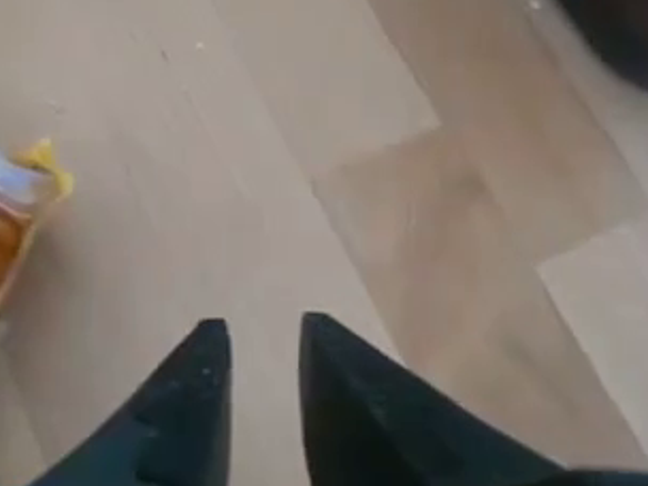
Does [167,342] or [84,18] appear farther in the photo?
[84,18]

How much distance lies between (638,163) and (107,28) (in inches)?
6.51

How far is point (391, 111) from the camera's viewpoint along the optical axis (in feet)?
0.707

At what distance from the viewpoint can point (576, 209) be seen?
22.0 cm

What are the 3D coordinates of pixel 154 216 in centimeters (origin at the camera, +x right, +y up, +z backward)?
(-4.6, 0.7, -18.4)

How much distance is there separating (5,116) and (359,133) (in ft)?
0.333

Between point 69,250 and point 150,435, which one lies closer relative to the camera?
point 150,435

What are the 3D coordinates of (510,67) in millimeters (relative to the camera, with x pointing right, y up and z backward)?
(57, 55, -233)

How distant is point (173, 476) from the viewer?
6.1cm

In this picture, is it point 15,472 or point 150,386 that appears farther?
point 15,472

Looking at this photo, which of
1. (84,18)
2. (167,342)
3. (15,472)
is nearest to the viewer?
(15,472)

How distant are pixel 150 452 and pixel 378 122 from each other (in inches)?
6.38

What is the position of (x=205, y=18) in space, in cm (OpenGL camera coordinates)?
(-3.6, 6.9, -21.0)

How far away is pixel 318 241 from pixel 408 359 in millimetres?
39

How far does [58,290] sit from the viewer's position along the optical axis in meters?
0.171

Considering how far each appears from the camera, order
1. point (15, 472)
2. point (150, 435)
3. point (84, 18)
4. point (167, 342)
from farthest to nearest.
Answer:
point (84, 18) → point (167, 342) → point (15, 472) → point (150, 435)

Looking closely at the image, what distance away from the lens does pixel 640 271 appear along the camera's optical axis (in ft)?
0.715

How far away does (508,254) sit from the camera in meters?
0.209

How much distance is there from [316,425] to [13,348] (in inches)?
3.99

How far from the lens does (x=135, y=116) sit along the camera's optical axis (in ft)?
0.633

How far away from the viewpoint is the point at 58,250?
174 millimetres

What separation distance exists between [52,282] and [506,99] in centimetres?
14.7

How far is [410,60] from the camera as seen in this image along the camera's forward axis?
22.4cm
